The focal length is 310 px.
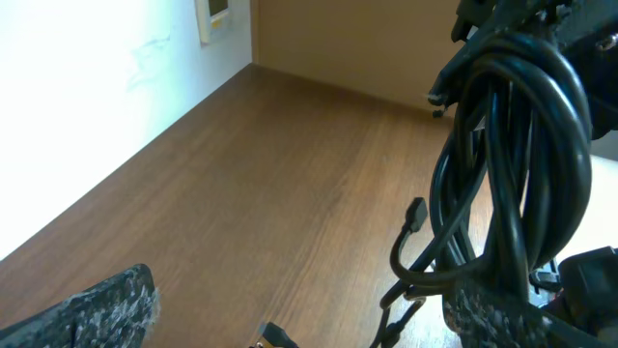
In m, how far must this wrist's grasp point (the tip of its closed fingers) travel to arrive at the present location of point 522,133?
0.082

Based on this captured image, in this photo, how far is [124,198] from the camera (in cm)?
55.8

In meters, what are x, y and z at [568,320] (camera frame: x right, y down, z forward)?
(0.313, 0.177, 0.376)

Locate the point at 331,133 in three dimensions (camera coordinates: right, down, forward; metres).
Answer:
(0.053, -0.098, 0.758)

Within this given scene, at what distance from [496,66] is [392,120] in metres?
0.753

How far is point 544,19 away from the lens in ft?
0.364

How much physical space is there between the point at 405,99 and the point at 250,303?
696 millimetres

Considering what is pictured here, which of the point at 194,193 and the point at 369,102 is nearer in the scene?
the point at 194,193

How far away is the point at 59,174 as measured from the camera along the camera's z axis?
49.8 cm

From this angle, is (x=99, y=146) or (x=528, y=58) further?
(x=99, y=146)

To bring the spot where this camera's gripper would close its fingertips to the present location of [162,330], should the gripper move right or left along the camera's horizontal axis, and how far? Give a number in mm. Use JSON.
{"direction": "left", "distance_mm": 193}

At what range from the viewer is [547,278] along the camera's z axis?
1.552 ft

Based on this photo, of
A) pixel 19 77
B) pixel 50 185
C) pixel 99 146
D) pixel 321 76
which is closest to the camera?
pixel 19 77

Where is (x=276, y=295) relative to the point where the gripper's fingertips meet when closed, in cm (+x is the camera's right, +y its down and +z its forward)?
(-4.7, 14.3, 36.4)

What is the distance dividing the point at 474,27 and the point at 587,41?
8.0 centimetres

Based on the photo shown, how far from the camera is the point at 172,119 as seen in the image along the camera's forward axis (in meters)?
0.716

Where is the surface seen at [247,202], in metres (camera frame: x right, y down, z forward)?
(-0.114, 0.051, 0.580)

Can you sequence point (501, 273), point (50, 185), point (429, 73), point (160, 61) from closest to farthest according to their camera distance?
point (501, 273) < point (50, 185) < point (160, 61) < point (429, 73)

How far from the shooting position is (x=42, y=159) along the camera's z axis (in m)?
0.466

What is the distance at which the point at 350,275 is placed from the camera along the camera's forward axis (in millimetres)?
493

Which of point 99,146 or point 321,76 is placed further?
point 321,76

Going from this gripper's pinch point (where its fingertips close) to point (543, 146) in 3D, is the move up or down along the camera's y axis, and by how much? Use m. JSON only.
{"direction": "up", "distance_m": 0.042}

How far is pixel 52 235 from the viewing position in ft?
1.617

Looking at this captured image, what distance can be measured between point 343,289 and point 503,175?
41.8cm

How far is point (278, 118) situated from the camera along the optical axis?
78.4cm

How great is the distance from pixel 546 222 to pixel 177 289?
0.469 m

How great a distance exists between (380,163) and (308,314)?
371 millimetres
